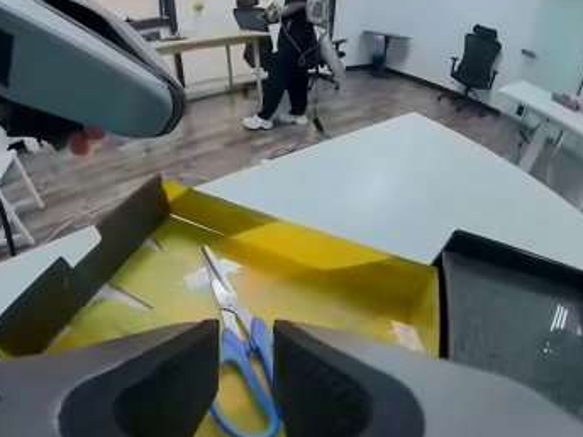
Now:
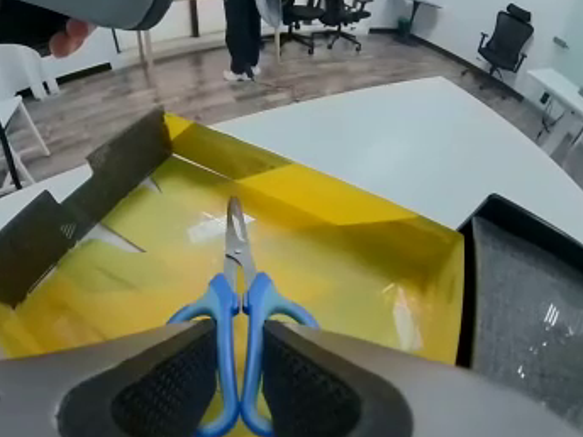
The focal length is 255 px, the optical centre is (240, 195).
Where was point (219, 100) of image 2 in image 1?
[208, 148]
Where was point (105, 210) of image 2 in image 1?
[113, 271]
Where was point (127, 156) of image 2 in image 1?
[131, 221]
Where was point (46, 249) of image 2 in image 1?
[61, 310]
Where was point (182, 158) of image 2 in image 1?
[179, 218]
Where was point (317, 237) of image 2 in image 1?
[308, 282]
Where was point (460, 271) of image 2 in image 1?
[436, 301]
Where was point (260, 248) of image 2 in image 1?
[255, 295]
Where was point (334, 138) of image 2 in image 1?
[317, 187]
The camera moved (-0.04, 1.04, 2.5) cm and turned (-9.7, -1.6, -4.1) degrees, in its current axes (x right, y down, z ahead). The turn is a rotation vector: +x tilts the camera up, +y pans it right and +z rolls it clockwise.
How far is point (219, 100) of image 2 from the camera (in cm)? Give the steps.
Match in image 1: (208, 148)
Lens distortion: small
Corrected for the turn = (208, 148) rotated by (9.7, 1.6, 4.1) degrees = (219, 100)
Shift in x = 219 - 219 = 0 px, too small to triangulate
Depth by eye ≈ 187.6 cm
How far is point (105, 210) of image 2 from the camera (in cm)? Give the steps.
Match in image 1: (113, 271)
Lens distortion: too large to triangulate
Depth by eye ≈ 19.5 cm
